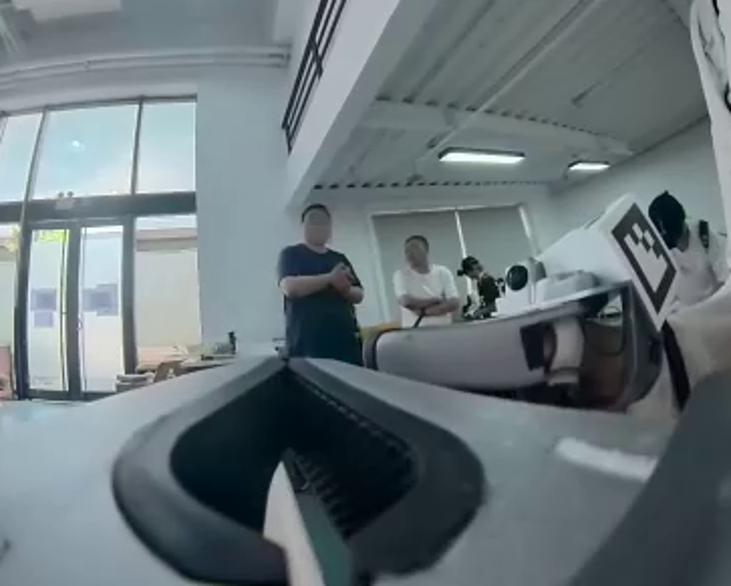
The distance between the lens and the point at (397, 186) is 431.3 centimeters.
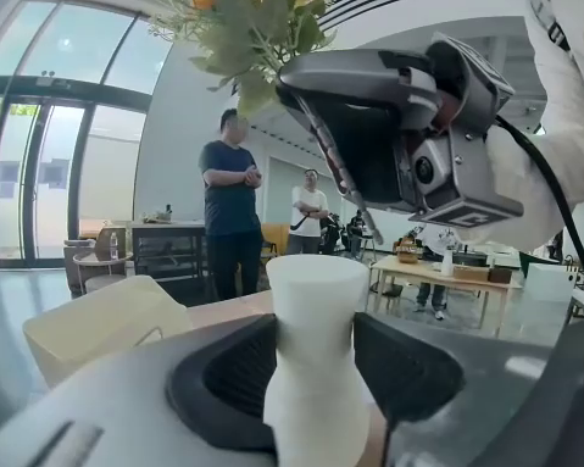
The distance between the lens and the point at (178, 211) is 272.4 centimeters.
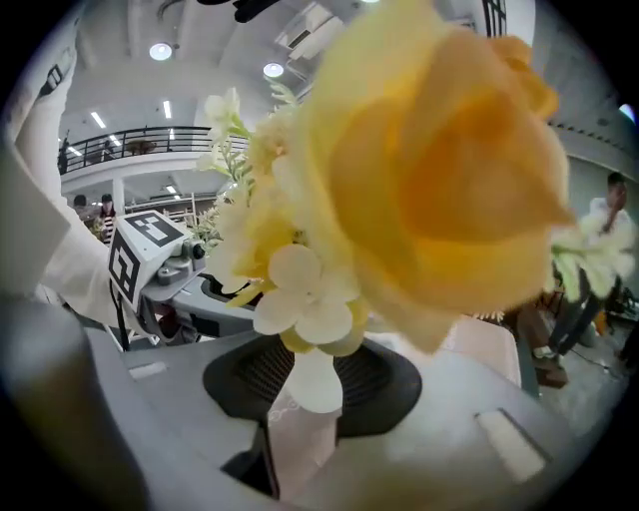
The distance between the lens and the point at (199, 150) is 319.4 centimeters.
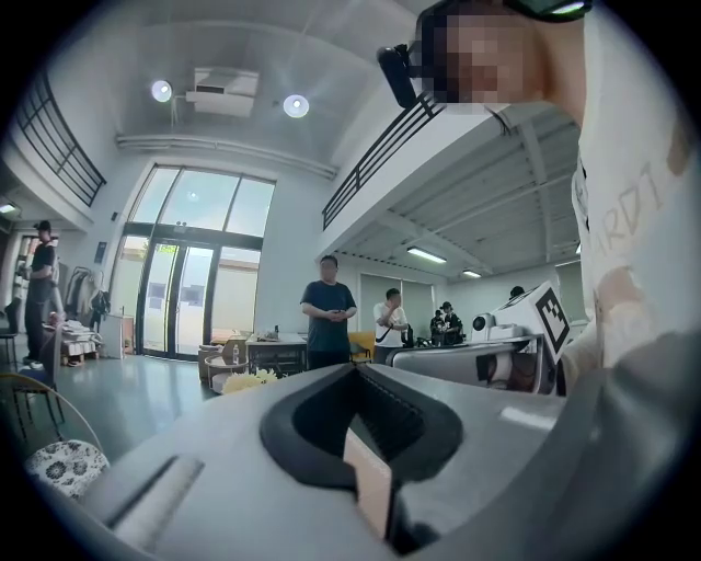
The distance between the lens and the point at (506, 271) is 401.7 centimeters.
